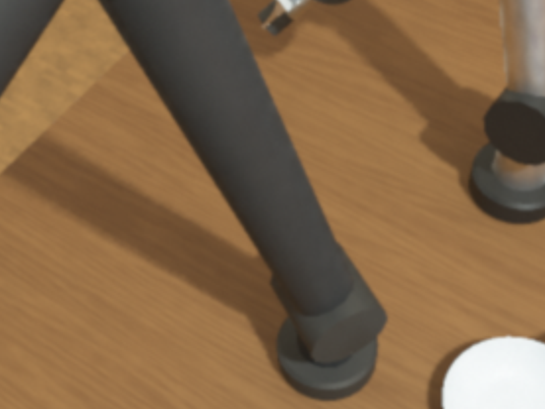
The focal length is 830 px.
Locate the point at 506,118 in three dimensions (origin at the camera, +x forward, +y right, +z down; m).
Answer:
(0.834, 0.228, -0.081)

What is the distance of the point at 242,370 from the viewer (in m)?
0.833

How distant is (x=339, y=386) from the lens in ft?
2.569

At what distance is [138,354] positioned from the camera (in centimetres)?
85.0

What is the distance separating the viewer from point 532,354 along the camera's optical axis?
0.806m

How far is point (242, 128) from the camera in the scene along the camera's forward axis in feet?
1.600

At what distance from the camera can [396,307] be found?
2.856 ft

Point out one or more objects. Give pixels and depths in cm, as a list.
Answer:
- bowl [520, 406]: 79.2 cm

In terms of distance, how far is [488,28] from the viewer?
1.122m

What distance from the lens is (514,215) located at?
912mm
